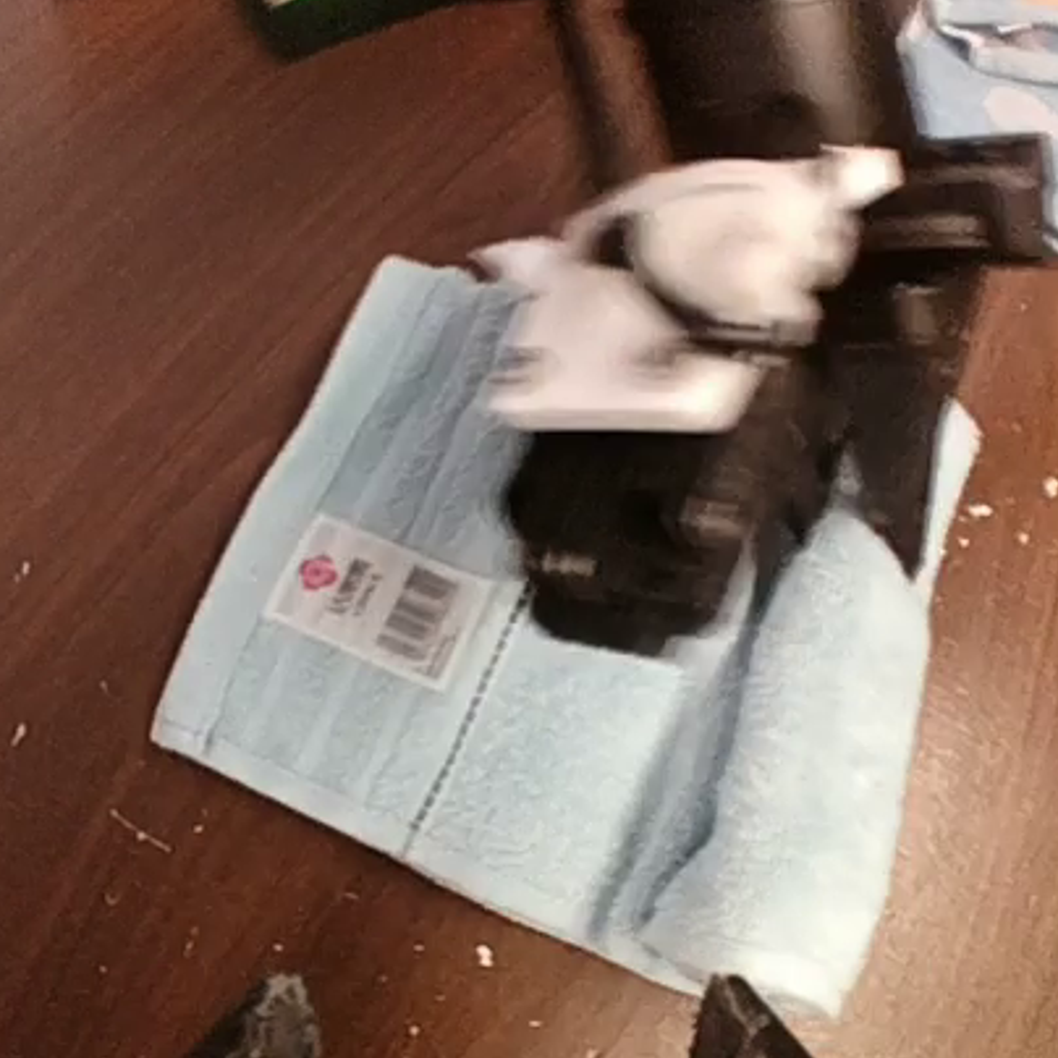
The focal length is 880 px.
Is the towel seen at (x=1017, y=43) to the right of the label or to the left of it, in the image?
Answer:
right
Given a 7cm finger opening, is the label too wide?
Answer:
no
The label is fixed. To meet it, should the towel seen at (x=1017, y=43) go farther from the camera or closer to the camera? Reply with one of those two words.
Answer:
closer
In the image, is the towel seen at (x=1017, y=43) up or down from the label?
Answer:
up
